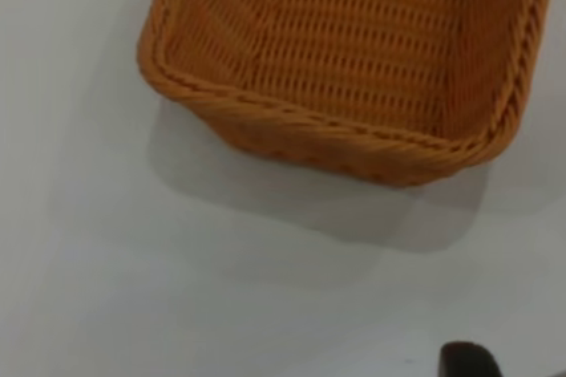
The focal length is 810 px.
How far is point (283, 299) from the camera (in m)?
0.449
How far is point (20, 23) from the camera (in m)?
0.543
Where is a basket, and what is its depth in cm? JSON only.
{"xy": [355, 20], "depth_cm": 52.7}
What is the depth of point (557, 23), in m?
0.533
